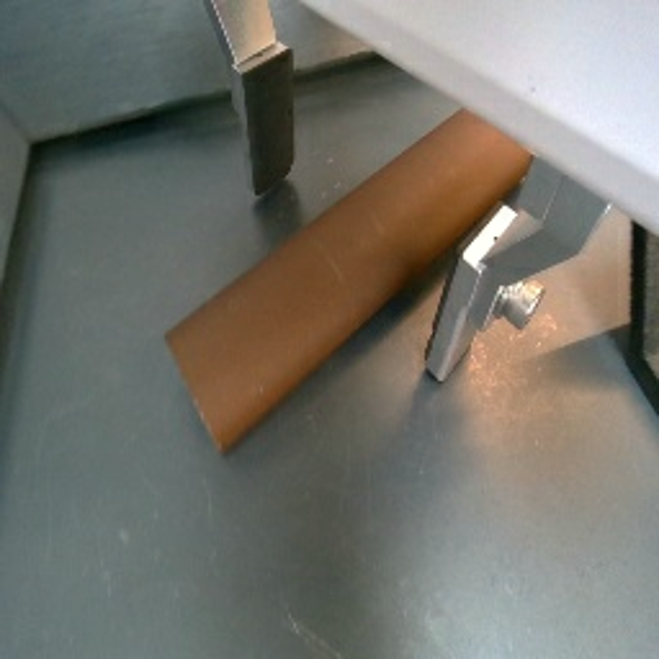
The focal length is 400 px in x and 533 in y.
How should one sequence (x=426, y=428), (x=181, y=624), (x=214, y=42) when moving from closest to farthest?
(x=181, y=624), (x=426, y=428), (x=214, y=42)

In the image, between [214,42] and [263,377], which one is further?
[214,42]

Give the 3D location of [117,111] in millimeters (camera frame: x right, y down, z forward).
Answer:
(-96, -78, 187)

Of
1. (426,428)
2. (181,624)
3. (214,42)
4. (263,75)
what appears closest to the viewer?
(181,624)

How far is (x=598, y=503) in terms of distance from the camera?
11.3cm

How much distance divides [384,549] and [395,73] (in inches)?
7.12

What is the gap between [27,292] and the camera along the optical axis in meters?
0.156

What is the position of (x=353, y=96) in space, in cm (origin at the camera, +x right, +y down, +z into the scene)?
(1.6, -9.0, 20.4)

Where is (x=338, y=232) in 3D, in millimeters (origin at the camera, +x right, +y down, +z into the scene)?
(5, -24, 128)

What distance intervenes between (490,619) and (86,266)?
16.7cm

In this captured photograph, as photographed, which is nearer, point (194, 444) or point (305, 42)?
point (194, 444)

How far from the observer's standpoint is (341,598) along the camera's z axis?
0.105m

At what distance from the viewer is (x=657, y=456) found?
118 millimetres

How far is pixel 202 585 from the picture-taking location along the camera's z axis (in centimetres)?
10.8

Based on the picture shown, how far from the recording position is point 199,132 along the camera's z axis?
196mm

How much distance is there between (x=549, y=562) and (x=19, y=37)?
0.831 ft

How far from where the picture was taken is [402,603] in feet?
0.341

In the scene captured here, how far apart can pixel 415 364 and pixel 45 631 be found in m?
0.119

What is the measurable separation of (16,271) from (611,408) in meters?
0.219

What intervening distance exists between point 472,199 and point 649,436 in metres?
0.078

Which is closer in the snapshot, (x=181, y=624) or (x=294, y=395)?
(x=181, y=624)

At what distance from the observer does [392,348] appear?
0.452ft

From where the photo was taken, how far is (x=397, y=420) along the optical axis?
12.6cm
